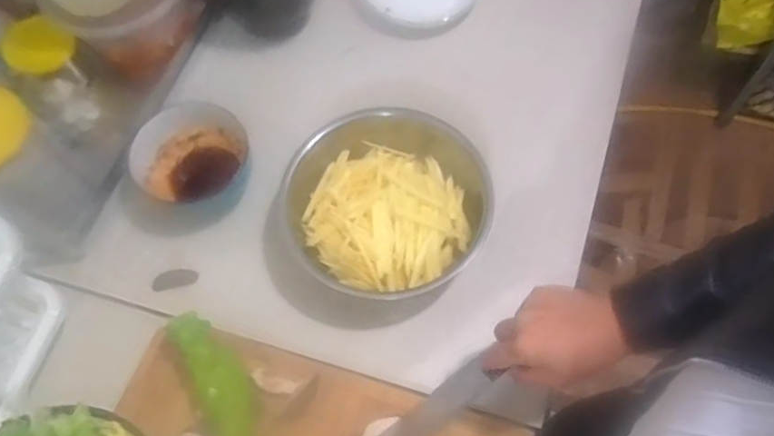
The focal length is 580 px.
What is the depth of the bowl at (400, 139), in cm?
70.5
